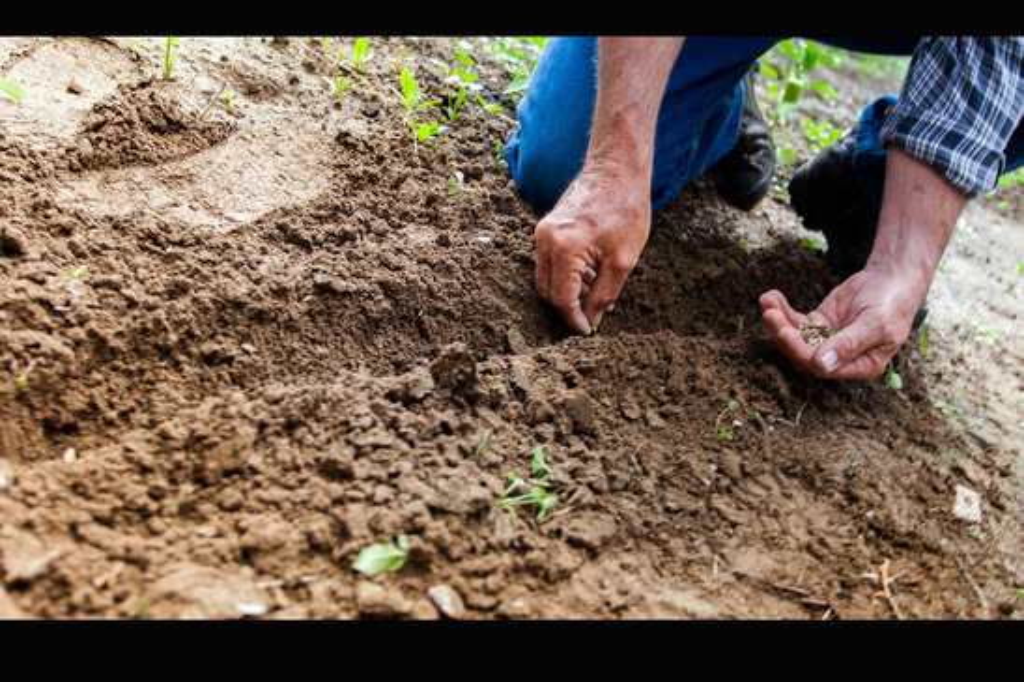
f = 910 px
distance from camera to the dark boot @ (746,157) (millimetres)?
1077 millimeters

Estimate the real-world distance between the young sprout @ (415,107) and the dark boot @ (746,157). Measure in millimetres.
393 millimeters

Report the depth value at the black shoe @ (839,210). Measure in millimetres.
1044 millimeters

